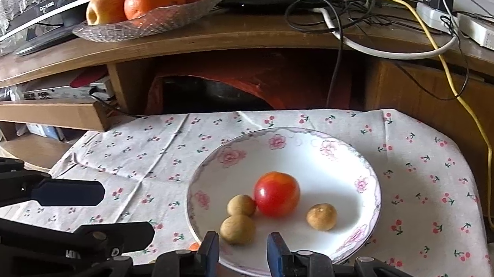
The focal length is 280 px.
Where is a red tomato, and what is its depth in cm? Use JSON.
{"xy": [276, 193], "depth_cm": 24.7}
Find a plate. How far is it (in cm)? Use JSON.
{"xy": [350, 153], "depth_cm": 28.1}
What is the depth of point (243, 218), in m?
0.240
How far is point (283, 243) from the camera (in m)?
0.122
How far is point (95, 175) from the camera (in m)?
0.354
